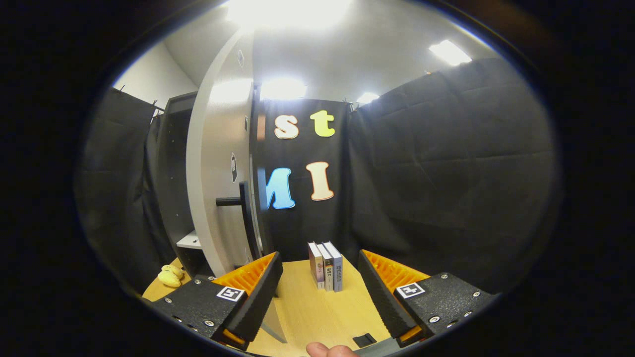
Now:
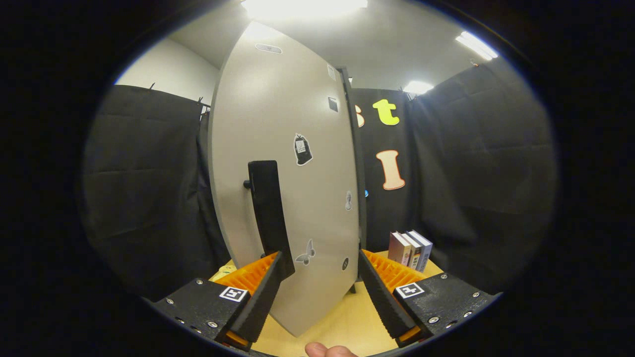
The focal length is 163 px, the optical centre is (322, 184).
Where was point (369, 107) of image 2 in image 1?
[306, 118]
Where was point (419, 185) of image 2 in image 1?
[350, 197]
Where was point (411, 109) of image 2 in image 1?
[350, 121]
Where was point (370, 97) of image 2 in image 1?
[309, 108]
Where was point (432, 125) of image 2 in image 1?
[367, 136]
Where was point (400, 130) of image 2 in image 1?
[334, 141]
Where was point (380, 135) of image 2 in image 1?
[311, 147]
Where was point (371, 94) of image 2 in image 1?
[311, 105]
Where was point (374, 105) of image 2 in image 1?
[311, 116]
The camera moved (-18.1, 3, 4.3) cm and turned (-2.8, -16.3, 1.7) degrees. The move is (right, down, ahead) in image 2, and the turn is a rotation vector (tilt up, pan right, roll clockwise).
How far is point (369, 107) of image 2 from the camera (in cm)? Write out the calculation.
Match in image 1: (306, 118)
Lens distortion: too large to triangulate
Estimated depth ≈ 112.2 cm
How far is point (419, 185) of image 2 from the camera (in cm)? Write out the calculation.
Match in image 1: (350, 197)
Lens distortion: too large to triangulate
Estimated depth ≈ 101.7 cm
